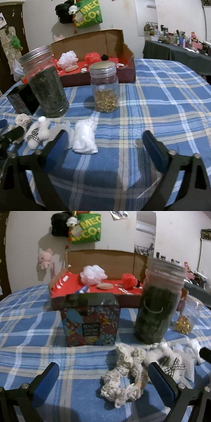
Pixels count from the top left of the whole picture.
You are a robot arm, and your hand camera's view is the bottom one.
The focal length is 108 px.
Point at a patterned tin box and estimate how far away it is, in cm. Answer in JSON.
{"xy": [90, 319], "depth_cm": 12.2}
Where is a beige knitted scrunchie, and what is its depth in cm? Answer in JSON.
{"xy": [125, 377], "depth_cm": 11.8}
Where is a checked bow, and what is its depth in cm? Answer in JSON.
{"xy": [172, 368], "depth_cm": 10.6}
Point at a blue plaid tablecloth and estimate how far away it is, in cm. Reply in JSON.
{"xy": [15, 333], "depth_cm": 16.0}
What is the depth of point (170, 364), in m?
0.112
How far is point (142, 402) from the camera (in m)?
0.093
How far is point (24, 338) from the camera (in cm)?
15.2
